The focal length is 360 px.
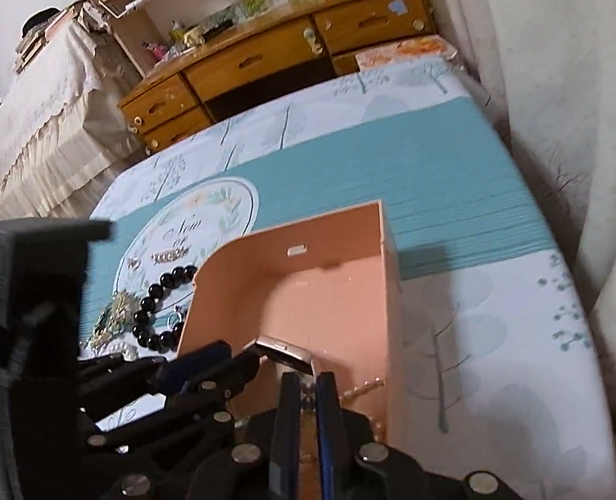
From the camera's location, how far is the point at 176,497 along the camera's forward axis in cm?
6.1

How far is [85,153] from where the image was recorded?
1.291 m

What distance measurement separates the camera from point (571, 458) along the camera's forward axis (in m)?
0.114

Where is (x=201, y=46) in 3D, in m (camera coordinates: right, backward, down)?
(-0.436, -1.266, -0.863)

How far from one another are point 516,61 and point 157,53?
62.59 inches

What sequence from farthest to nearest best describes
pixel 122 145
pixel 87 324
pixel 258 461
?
pixel 122 145 → pixel 87 324 → pixel 258 461

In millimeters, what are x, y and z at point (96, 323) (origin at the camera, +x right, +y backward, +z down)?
(-238, -343, 77)

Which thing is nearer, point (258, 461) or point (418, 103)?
point (258, 461)

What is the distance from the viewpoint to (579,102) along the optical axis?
27.1cm

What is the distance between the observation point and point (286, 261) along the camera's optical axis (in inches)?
10.13

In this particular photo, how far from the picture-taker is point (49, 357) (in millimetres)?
67

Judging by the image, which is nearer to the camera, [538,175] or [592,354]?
[592,354]

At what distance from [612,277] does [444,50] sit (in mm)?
755

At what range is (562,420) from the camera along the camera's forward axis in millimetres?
129

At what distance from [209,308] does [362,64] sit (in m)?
0.803

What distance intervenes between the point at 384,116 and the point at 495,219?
8.18 inches

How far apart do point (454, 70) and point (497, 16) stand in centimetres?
12.4

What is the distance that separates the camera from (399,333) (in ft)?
0.621

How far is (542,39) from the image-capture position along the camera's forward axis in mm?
265

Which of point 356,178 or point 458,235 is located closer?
point 458,235

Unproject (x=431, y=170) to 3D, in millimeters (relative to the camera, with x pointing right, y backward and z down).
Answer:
(106, -291, -71)

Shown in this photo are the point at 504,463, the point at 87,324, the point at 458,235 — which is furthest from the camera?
the point at 87,324

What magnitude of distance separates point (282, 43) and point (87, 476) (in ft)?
3.891
